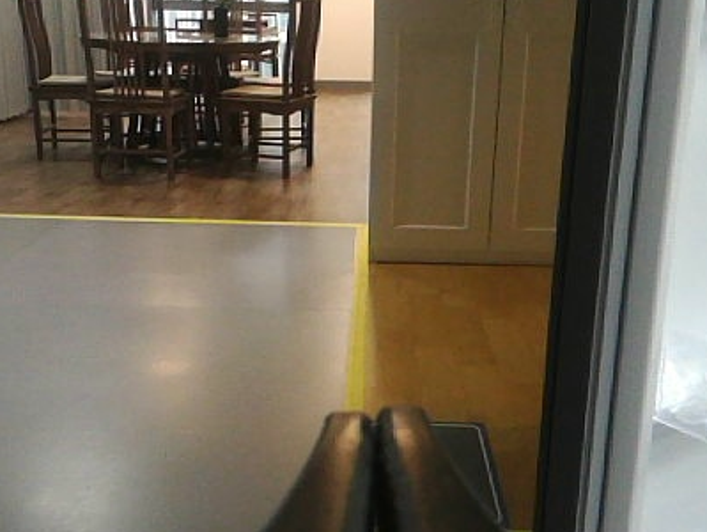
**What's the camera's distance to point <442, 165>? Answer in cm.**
about 362.6 cm

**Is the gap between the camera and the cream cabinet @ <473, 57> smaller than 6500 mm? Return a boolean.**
true

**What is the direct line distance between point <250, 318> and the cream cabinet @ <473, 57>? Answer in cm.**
about 140.1 cm

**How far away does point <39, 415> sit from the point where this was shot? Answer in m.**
about 2.303 m

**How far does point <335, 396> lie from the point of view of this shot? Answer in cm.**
about 239.4 cm

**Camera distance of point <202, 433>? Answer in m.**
about 2.204 m

